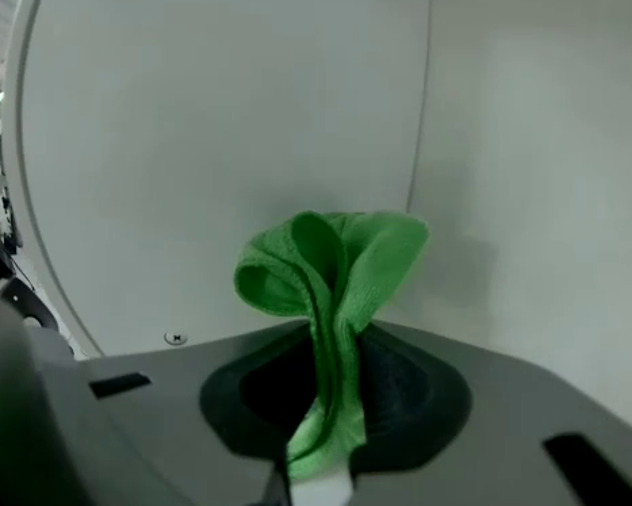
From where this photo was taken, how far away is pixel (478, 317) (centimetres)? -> 12.2
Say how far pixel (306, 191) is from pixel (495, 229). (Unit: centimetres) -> 12.2
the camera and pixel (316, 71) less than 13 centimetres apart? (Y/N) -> Y
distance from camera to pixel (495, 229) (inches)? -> 3.9
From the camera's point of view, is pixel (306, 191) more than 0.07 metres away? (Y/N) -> Y
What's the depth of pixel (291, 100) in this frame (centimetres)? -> 8.7
